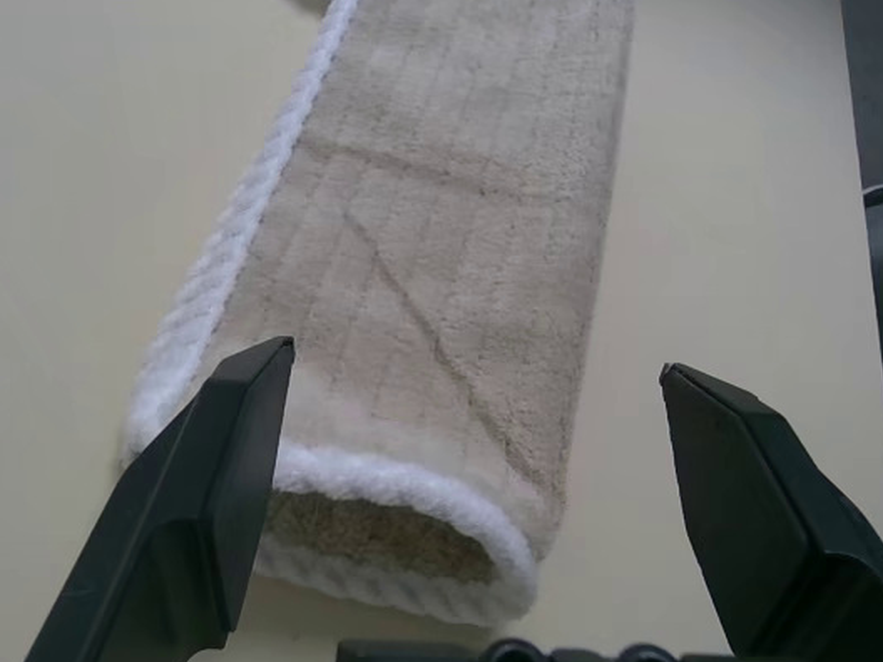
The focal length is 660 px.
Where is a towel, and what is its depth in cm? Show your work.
Location: (412, 226)
Edge pixels: (217, 229), (594, 286)
Size in the image = √((594 − 217)² + (286 − 229)²) = 381 px
True size ≈ 11.5 cm
Depth = focal length × true size / size in the image = 660 × 11.5 / 381 = 19.9 cm
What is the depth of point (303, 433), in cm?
16.5
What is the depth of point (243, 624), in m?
0.166
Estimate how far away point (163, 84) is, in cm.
23.6
